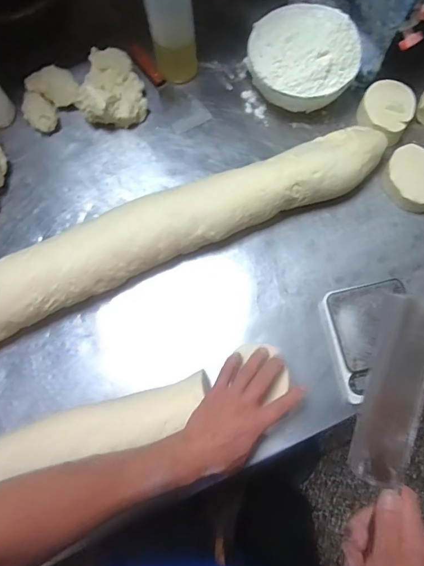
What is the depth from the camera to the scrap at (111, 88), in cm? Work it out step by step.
Opposite edges: (111, 47), (111, 126)
Actual size across the view ≈ 13.9 cm
Size in pixels = 126 - 47 = 79 px
Focal length ≈ 430 px
Distance = focal length × actual size / size in pixels = 430 × 13.9 / 79 = 75.7 cm
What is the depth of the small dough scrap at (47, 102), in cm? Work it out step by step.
Opposite edges: (50, 65), (50, 134)
Actual size across the view ≈ 12.4 cm
Size in pixels = 134 - 65 = 69 px
Distance = focal length × actual size / size in pixels = 430 × 12.4 / 69 = 77.3 cm
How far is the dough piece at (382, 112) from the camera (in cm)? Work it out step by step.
Opposite edges: (403, 83), (373, 128)
Actual size across the view ≈ 9.6 cm
Size in pixels = √((403 - 373)² + (128 - 83)²) = 54 px
Distance = focal length × actual size / size in pixels = 430 × 9.6 / 54 = 76.4 cm
